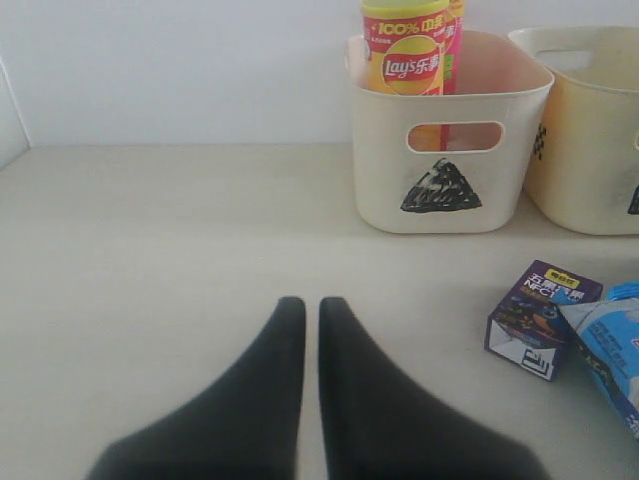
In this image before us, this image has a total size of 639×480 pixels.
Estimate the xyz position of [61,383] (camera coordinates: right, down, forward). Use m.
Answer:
(-0.179, 0.116, 0.348)

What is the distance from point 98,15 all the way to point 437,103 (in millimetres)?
456

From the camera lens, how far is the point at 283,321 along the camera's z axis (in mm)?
101

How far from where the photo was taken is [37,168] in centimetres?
66.0

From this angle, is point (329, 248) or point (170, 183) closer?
point (329, 248)

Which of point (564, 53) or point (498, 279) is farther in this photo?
point (564, 53)

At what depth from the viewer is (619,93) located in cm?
39.1

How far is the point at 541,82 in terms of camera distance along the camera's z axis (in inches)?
17.61

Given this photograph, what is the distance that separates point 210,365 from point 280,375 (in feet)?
0.974

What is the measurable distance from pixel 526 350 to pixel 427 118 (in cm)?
19.3

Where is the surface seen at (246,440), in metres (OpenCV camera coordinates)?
(-0.008, 0.026, 0.058)

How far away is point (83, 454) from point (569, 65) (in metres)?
0.644

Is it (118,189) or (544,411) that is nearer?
(544,411)

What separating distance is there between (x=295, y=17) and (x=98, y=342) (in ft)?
1.418

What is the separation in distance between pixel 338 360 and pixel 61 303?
0.405 meters

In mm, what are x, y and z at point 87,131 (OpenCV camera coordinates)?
(-325, -122, 699)

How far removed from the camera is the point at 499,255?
453 mm

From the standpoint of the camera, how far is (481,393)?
326 millimetres

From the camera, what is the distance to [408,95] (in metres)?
0.413

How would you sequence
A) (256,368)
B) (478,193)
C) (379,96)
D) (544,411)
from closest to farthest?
1. (256,368)
2. (544,411)
3. (379,96)
4. (478,193)

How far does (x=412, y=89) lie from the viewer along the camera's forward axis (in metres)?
0.410

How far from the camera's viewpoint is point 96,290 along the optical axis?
0.434 m

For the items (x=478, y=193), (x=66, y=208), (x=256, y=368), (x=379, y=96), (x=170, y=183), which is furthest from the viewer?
(x=170, y=183)
